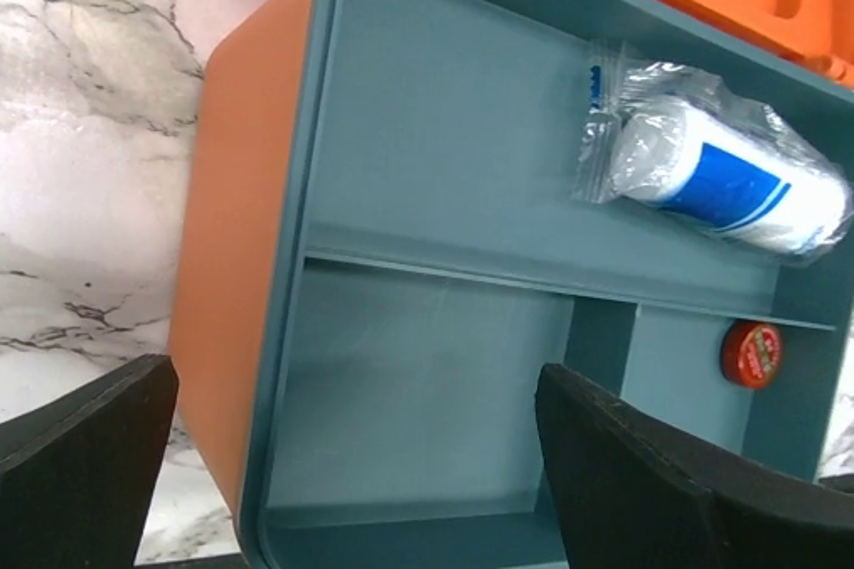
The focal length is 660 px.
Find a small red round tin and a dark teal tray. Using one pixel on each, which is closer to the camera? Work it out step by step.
Small red round tin: at (753, 354), depth ~ 24.1 cm
Dark teal tray: at (440, 221), depth ~ 17.6 cm
Depths: 17.6 < 24.1
Answer: dark teal tray
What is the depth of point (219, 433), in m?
0.163
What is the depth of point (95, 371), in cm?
24.3
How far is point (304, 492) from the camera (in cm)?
17.1
